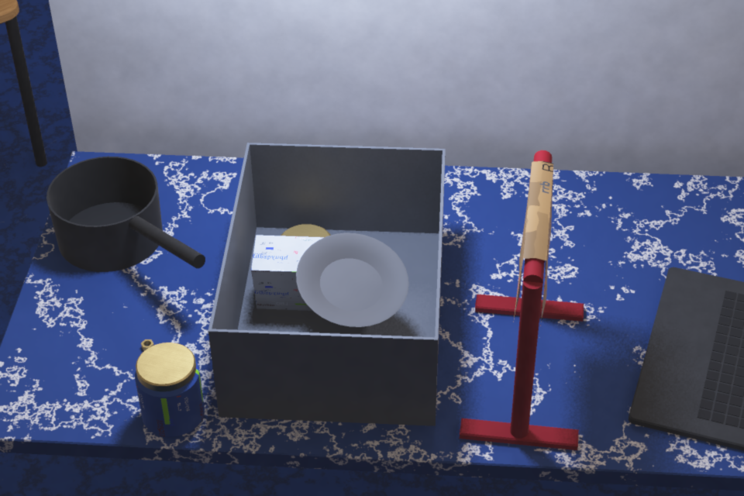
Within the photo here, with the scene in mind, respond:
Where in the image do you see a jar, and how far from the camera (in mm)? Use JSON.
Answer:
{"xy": [169, 390], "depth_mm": 1863}

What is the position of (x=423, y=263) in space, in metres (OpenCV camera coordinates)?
(0.080, 0.025, 2.176)

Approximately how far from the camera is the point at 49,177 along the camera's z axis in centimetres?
347.6

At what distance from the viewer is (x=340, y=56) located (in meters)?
2.29

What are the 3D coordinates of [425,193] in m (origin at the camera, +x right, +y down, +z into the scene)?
(0.082, -0.084, 2.175)

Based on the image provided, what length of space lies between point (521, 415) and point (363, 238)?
356 mm

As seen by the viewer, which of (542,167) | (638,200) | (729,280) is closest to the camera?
(542,167)

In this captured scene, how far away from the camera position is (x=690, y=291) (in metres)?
2.11

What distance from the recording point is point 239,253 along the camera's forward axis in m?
2.06

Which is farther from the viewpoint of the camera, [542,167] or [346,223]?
[346,223]

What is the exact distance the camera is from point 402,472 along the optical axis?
191.1 cm

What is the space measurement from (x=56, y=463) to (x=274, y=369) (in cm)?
108.5

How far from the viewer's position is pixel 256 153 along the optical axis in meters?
2.14

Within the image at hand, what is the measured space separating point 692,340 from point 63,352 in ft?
2.99

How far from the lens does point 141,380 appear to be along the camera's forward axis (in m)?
1.87

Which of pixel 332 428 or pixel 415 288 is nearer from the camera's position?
pixel 332 428

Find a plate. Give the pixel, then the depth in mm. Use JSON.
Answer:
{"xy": [352, 280], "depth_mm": 2006}

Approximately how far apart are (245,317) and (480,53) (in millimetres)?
580

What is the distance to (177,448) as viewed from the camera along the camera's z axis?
1.91 m
